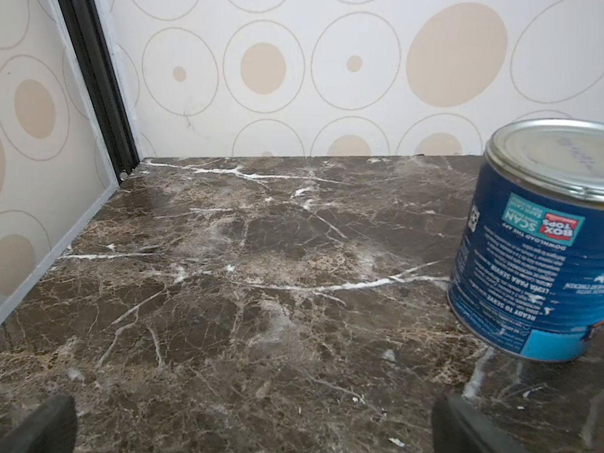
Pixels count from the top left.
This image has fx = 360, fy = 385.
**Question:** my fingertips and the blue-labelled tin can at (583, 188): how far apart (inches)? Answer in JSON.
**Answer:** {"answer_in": 6.9}

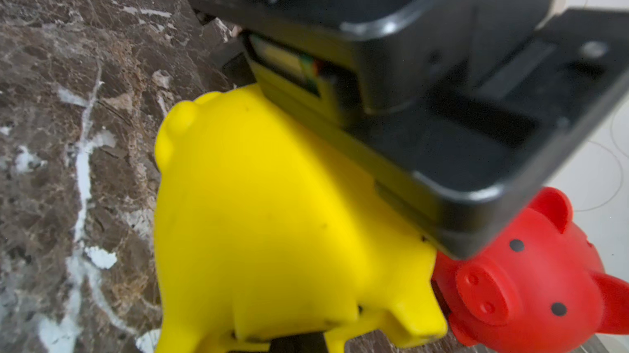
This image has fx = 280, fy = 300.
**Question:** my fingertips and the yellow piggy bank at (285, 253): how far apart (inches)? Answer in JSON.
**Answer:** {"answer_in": 1.6}

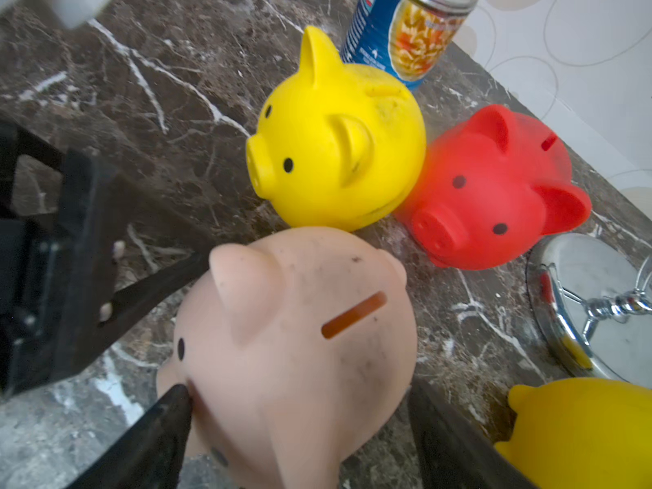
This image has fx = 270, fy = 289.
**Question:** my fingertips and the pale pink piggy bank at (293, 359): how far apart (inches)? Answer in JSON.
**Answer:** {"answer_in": 0.8}

